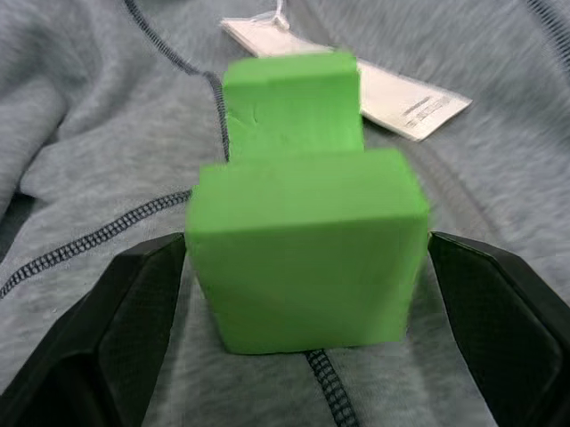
Question: Tell me how far into the scene the block seen at (307, 250) sits, measured from the camera. Use cm.
Answer: 7.2 cm

Question: Seen from the camera, which is farther off, the spot at (275, 119) or the spot at (517, 277)?
Answer: the spot at (275, 119)

Question: What's the extra depth of the spot at (64, 276) beyond the spot at (214, 406), in cm?
Answer: 2.1 cm

Question: What is the direct line distance between the block seen at (307, 250) and the spot at (517, 277), in cm?
Answer: 4.1 cm

Question: Which object has the greater depth, the spot at (479, 388) or the spot at (371, 132)?
Answer: the spot at (371, 132)

Question: For this image, is the spot at (477, 29) less than 30 cm away from the camera?
Answer: yep

Question: Please give distance of the spot at (477, 29) from the spot at (64, 276). Use cm.
Answer: 19.0 cm

